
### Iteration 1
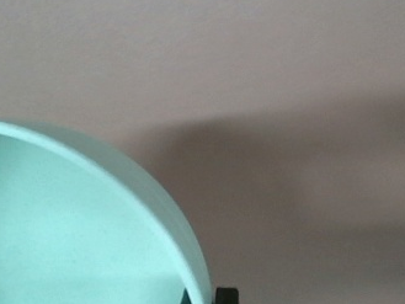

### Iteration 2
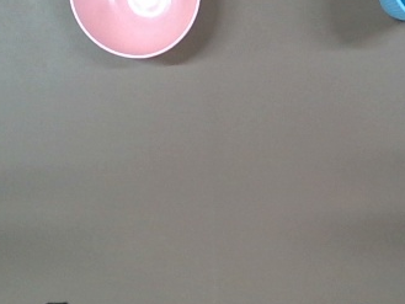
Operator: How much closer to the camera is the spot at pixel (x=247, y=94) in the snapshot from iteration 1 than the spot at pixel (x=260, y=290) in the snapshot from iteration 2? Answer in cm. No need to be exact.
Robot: 34
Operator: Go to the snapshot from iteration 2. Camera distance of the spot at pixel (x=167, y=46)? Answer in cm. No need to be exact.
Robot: 50
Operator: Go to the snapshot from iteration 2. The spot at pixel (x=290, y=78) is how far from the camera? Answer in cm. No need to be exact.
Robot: 54
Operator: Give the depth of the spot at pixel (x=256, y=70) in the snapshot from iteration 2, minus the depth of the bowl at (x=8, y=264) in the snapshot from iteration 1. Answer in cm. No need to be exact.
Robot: 35
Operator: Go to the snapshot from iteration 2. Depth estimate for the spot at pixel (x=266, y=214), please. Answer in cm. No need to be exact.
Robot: 57
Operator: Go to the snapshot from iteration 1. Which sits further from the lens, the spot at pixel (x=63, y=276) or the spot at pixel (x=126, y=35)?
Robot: spot at pixel (x=126, y=35)
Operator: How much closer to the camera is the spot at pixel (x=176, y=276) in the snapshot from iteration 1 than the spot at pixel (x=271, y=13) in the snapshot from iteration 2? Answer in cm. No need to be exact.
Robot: 34
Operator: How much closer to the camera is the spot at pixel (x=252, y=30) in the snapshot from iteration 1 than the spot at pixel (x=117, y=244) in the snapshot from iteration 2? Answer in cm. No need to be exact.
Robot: 36
